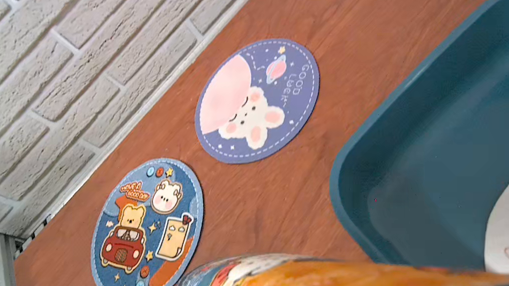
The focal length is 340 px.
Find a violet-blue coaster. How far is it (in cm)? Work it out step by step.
Location: (260, 95)
Opposite edges: (215, 157), (299, 45)
Apparent size = sqrt((299 - 215)**2 + (157 - 45)**2) = 140 px
Actual size ~ 17.5 cm
Distance from the camera = focal length * actual size / apparent size = 340 * 17.5 / 140 = 42.5 cm
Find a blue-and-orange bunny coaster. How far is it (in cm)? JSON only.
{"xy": [150, 219], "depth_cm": 43.9}
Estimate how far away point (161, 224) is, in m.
0.424
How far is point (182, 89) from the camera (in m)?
0.519
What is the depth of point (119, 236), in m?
0.455
